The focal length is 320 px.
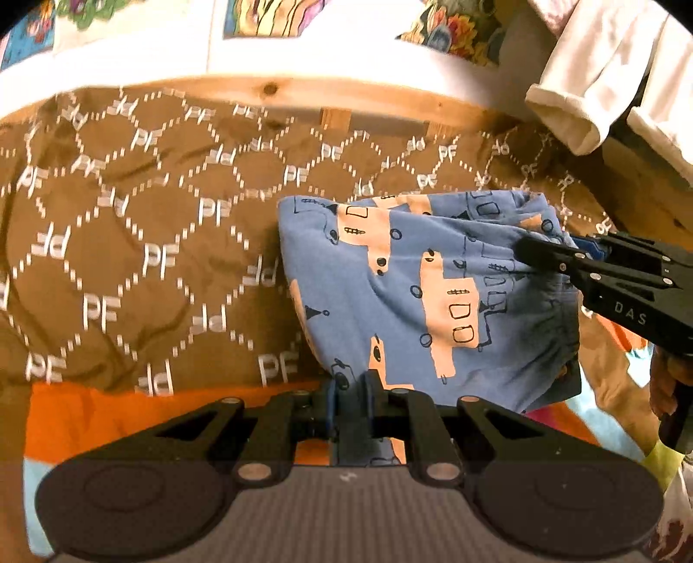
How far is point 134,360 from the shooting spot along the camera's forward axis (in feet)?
0.691

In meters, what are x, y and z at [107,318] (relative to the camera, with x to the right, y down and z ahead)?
(-0.188, 0.015, 0.198)

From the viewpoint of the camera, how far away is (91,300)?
189mm

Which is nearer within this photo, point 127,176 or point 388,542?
point 388,542

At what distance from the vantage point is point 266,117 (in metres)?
0.378

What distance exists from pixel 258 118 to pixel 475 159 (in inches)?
13.46

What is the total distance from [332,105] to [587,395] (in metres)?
0.524

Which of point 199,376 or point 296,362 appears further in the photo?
point 296,362

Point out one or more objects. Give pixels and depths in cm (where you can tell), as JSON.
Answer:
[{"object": "wooden rail", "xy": [269, 93], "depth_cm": 39.0}, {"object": "pants", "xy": [416, 295]}, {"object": "brown patterned blanket", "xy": [143, 243], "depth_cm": 22.9}]

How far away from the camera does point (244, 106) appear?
38.5 centimetres

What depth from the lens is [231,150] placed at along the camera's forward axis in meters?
0.334

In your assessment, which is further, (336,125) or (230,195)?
(336,125)

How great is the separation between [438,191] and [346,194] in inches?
5.47

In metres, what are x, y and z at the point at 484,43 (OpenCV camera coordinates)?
(0.270, -0.512, 0.445)

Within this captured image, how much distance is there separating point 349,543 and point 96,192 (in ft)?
1.022

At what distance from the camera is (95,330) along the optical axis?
18.8 centimetres

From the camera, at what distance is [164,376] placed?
0.214 m

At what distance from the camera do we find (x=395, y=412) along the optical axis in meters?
0.097
